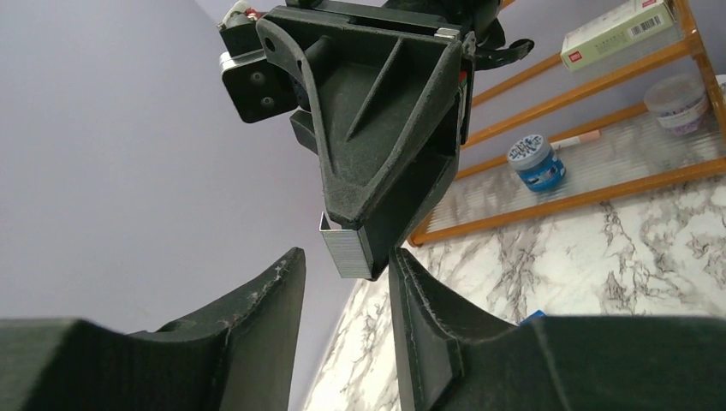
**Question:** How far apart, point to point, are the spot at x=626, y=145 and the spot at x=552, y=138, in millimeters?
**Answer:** 125 millimeters

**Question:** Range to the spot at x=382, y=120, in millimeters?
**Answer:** 143 millimeters

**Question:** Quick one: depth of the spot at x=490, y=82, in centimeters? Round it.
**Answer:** 66 centimeters

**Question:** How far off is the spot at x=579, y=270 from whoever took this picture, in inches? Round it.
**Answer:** 19 inches

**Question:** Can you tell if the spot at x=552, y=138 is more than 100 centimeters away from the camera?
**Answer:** nope

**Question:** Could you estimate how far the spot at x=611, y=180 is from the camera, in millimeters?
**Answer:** 526 millimeters

